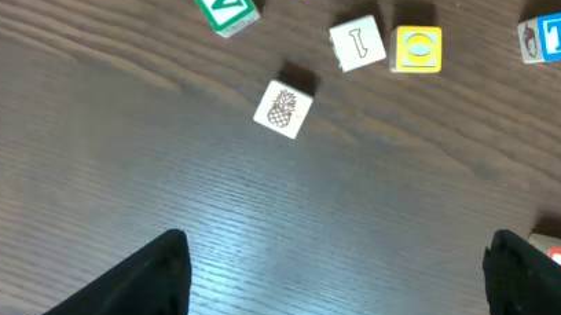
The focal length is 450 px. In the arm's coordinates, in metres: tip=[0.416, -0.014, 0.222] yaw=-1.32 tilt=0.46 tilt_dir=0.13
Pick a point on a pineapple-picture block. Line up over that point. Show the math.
Pineapple-picture block: at (281, 113)
Going straight down, the gripper lands at: (313, 145)
Gap right in the picture ≈ -0.022 m
Gap up in the picture ≈ 0.023 m
Picture right, in the arm's axes = (cos(yaw), sin(yaw)) = (cos(-1.32), sin(-1.32)) = (0.248, -0.969)
Picture up, in the arm's axes = (-sin(yaw), cos(yaw)) = (0.969, 0.248)
Move = gap right × picture right + gap up × picture up = -0.022 × (0.248, -0.969) + 0.023 × (0.969, 0.248) = (0.017, 0.027) m
Goal = tip + move = (0.416, -0.014) + (0.017, 0.027) = (0.433, 0.013) m
Length of the move = √(0.017² + 0.027²) = 0.032 m
Lined up before moving (within 0.02 m)? 0.032 ≥ 0.02, so no
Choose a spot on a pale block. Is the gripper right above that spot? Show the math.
Pale block: at (356, 41)
Going straight down, the gripper lands at: (313, 145)
Gap right in the picture ≈ 0.027 m
Gap up in the picture ≈ 0.070 m
Picture right, in the arm's axes = (cos(yaw), sin(yaw)) = (cos(-1.32), sin(-1.32)) = (0.248, -0.969)
Picture up, in the arm's axes = (-sin(yaw), cos(yaw)) = (0.969, 0.248)
Move = gap right × picture right + gap up × picture up = 0.027 × (0.248, -0.969) + 0.070 × (0.969, 0.248) = (0.075, -0.009) m
Goal = tip + move = (0.416, -0.014) + (0.075, -0.009) = (0.491, -0.023) m
Length of the move = √(0.075² + (-0.009)²) = 0.076 m
Lined up (within 0.02 m)? 0.076 ≥ 0.02, so no
